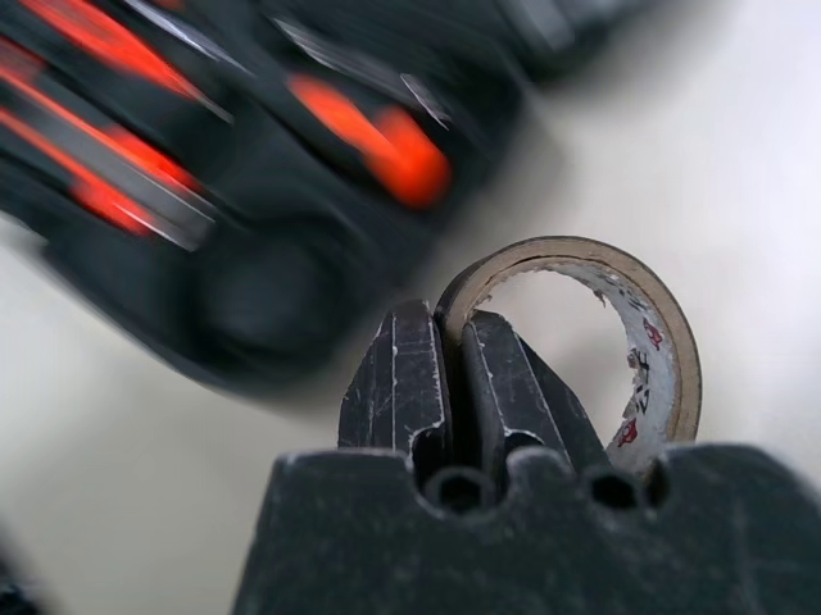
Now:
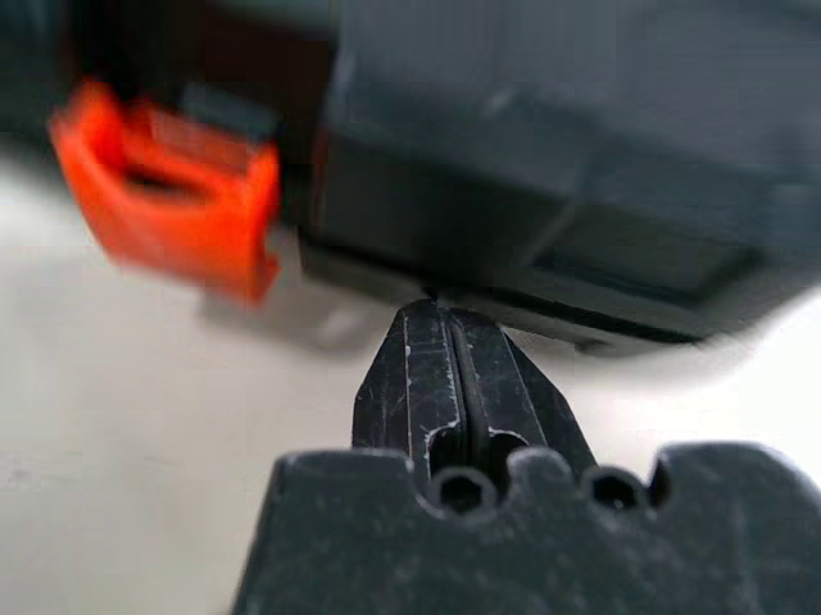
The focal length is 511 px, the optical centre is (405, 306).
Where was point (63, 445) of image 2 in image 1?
[211, 484]
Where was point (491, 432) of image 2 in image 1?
on the gripper
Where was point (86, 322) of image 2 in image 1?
[202, 397]
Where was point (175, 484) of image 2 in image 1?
hidden
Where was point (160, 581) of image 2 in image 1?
hidden
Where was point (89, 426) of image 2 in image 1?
[223, 466]
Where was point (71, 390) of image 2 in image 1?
[206, 446]
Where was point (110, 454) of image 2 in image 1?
[242, 481]
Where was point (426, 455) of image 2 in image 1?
on the gripper
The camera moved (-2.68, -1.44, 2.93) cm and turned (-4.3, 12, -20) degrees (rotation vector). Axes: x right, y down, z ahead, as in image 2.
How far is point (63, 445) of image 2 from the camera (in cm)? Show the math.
Same point in image 1: (211, 484)
Lens distortion: small
With the camera's turn undone = (211, 484) rotated by (4.3, -12, 20) degrees = (33, 358)
Shift in y = 358 − 445 = -87 px
Pixels from centre = 358 − 306 = 52 px
Depth = (focal length × move down − pixels from centre × move ahead) / shift = (511 × (-1.44) − 52 × 2.93) / (-87) = (-735.84 − 152.36) / (-87) = -888.2 / (-87) = 10.2 cm
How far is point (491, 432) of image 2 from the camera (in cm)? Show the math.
Same point in image 1: it moves with the camera, so can't triangulate
Estimated depth ≈ 6.0 cm
